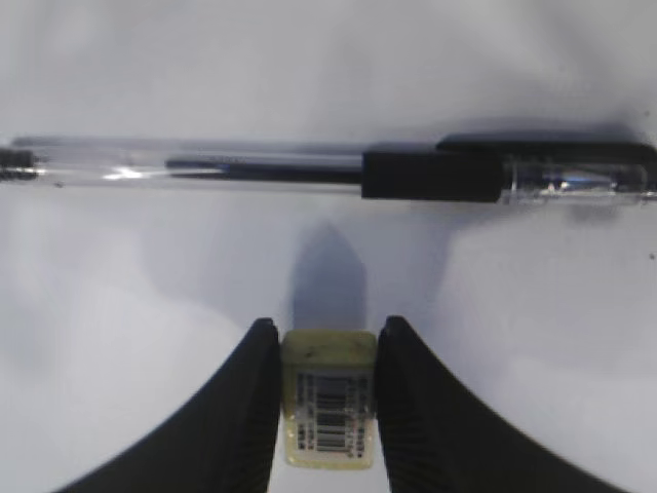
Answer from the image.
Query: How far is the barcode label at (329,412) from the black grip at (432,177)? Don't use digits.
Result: Six centimetres
